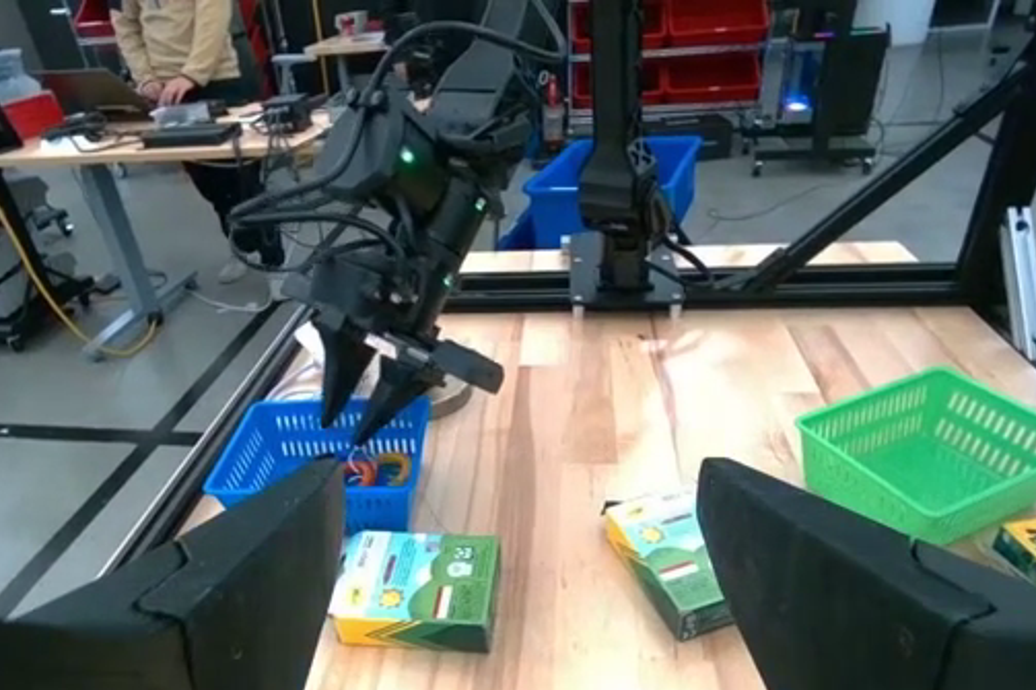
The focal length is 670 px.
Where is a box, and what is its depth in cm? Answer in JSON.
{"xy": [417, 583], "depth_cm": 42.1}
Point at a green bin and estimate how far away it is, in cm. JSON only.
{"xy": [936, 456], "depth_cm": 51.1}
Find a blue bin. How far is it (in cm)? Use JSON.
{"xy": [281, 439], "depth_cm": 56.9}
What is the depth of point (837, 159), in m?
3.56
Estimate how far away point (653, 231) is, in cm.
71.3
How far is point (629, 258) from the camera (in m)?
0.73
